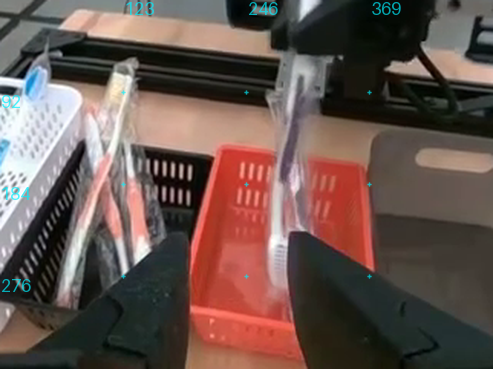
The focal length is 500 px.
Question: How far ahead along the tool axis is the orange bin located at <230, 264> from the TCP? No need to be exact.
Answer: That'd be 0.23 m.

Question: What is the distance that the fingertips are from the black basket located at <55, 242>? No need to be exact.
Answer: Close to 0.27 m.

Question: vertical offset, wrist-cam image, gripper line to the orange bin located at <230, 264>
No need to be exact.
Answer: You need 0.14 m down.

